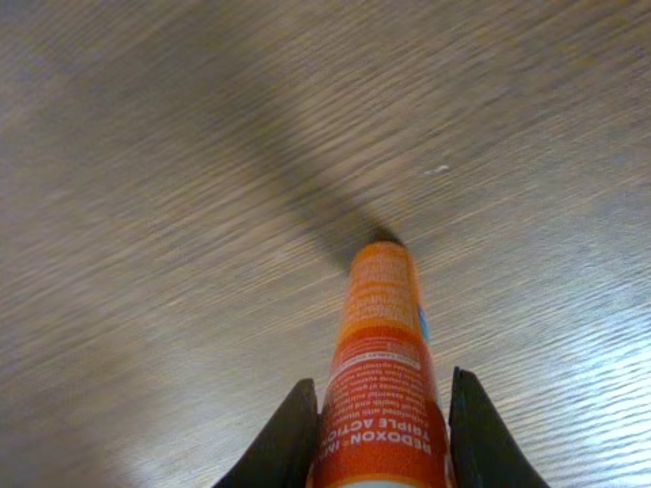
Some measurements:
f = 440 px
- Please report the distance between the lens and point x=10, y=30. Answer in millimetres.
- Approximately 203 mm.
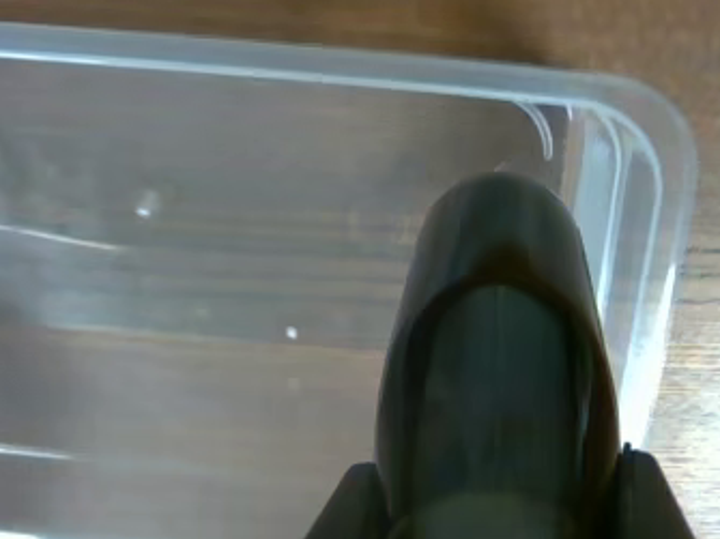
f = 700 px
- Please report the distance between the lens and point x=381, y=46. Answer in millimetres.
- Approximately 230 mm.
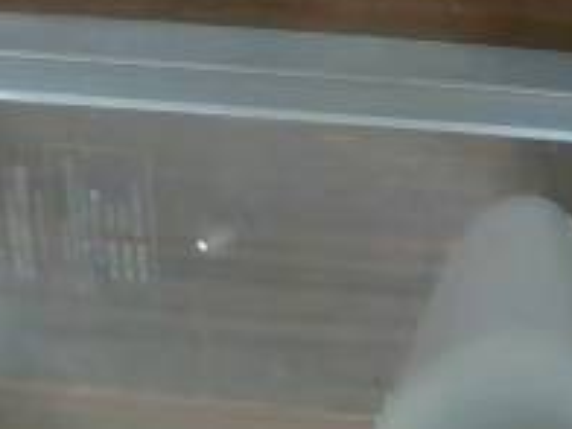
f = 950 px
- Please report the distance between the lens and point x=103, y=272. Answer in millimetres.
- Approximately 289 mm.
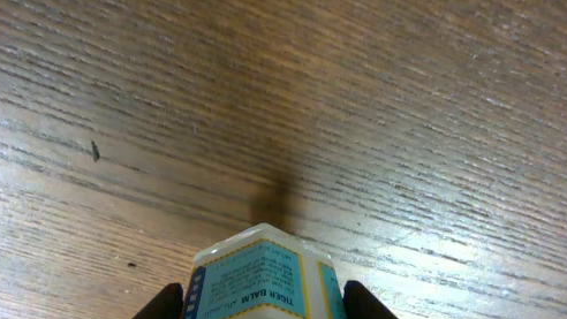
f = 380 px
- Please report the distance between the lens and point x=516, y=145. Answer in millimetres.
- Approximately 112 mm.
